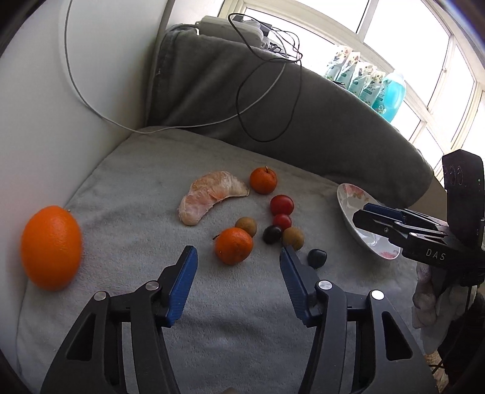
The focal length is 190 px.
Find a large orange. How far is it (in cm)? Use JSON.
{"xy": [233, 245], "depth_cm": 16.6}
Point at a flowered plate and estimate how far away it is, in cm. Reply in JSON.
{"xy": [352, 198], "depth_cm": 33.0}
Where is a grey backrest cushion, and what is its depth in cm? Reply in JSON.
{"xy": [336, 137], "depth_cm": 33.7}
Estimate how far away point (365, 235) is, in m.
0.283
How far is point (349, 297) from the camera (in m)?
0.065
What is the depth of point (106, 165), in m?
0.211
